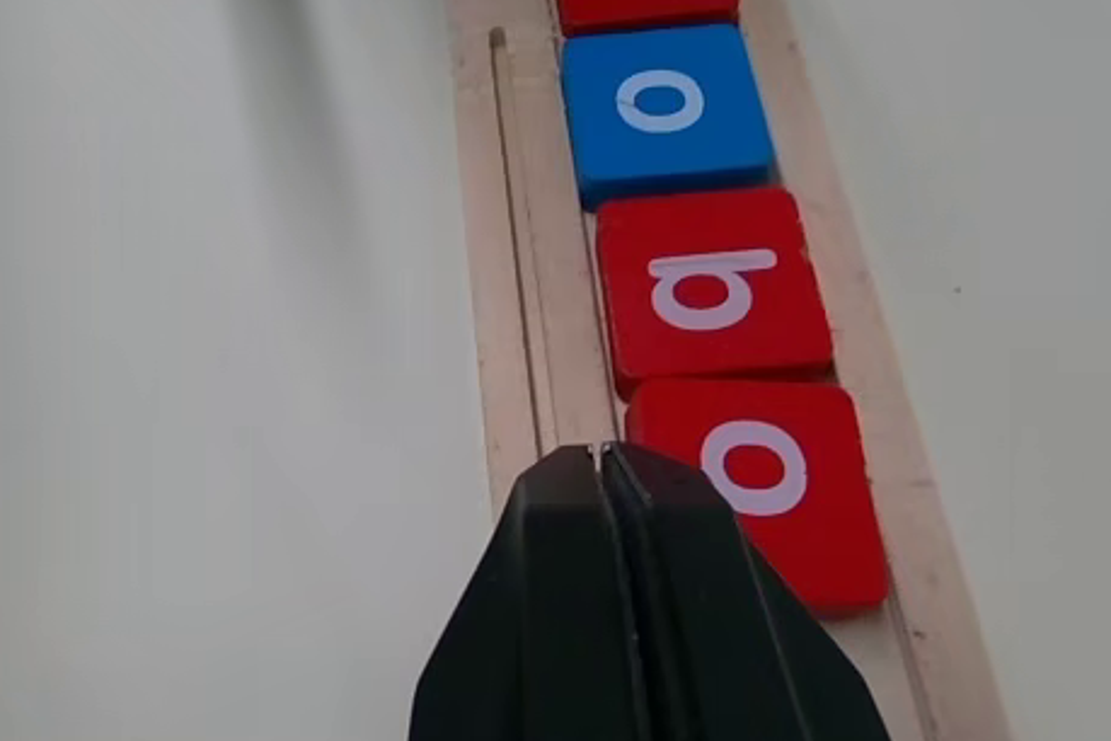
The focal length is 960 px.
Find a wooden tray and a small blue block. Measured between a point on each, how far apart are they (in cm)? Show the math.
Wooden tray: at (545, 381), depth ≈ 14.7 cm
Small blue block: at (664, 107), depth ≈ 15.8 cm
Difference across the image ≈ 5.0 cm
Depth difference = 15.8 - 14.7 = 1.1 cm
Total distance = sqrt(difference across the image^2 + depth difference^2) = sqrt(5.0^2 + 1.1^2) = 5.1 cm
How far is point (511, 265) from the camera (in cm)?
15.4
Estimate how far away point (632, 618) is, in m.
0.069
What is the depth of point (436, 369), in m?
0.153
